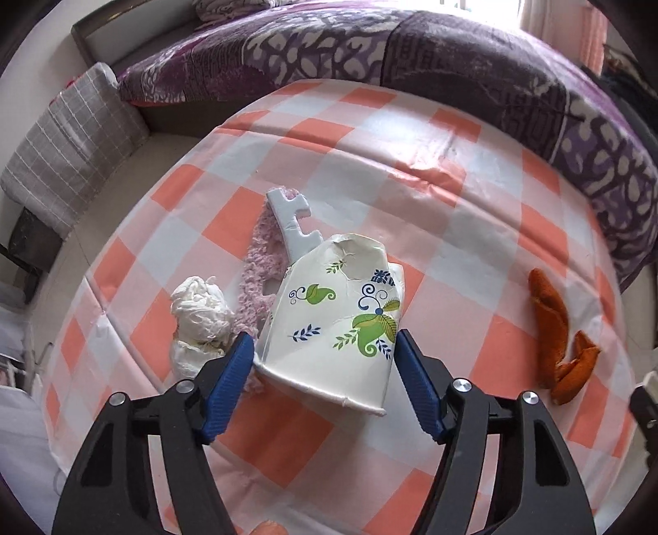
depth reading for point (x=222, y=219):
7.8 inches
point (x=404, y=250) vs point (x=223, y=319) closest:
Point (x=223, y=319)
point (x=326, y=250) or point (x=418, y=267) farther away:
Point (x=418, y=267)
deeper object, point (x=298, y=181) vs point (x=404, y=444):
Point (x=298, y=181)
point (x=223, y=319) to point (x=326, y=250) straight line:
2.8 inches
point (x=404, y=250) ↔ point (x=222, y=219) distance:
5.7 inches
